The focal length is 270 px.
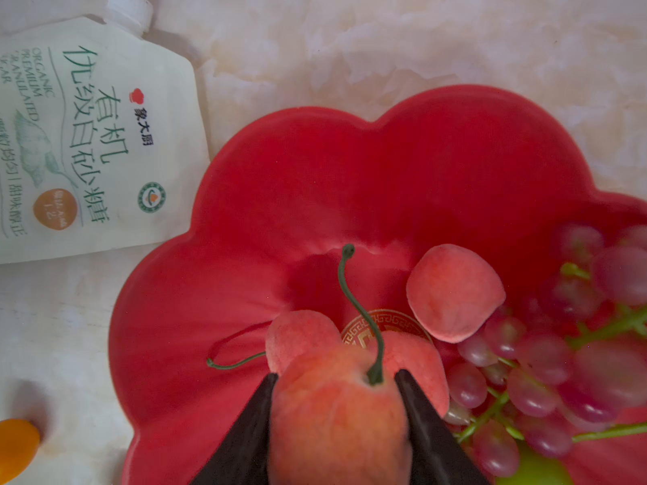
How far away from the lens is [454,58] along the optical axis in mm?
146

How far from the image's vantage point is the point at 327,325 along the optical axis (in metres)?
0.132

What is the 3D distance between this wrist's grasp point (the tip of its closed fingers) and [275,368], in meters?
0.041

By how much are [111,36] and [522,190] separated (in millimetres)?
234

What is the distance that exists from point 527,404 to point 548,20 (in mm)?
183

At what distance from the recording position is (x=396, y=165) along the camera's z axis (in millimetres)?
121

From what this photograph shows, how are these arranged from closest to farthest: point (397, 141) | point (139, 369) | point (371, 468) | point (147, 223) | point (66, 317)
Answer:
point (371, 468) → point (397, 141) → point (139, 369) → point (147, 223) → point (66, 317)

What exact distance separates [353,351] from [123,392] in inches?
4.41

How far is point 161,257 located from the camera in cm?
12.3

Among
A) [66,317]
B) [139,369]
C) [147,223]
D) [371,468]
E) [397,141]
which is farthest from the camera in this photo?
[66,317]

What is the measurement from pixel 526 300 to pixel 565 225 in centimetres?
3.4

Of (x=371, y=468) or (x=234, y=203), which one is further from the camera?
(x=234, y=203)

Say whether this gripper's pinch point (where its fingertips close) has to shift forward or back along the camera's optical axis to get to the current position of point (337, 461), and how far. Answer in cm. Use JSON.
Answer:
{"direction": "back", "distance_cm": 3.2}

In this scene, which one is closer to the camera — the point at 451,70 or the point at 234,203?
the point at 234,203

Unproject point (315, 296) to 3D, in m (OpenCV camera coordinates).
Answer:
(-0.005, 0.029, 0.160)

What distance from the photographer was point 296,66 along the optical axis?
16.0cm

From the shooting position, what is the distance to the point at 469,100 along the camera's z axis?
0.099 m

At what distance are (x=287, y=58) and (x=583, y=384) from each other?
19.8cm

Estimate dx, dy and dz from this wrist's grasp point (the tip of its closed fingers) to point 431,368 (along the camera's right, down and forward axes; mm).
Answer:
(44, 6, 24)

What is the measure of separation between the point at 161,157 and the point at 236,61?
0.070 meters

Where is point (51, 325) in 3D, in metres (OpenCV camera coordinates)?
(-0.179, 0.051, 0.193)

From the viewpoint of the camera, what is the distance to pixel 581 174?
0.095 m

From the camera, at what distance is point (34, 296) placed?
194 mm

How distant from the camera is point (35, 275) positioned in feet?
0.633

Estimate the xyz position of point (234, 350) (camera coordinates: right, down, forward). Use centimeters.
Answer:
(-4.9, 5.6, 15.7)

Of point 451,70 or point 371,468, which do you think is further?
point 451,70

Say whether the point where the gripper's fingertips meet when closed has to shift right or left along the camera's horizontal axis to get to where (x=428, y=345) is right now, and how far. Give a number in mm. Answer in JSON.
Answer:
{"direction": "right", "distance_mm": 47}
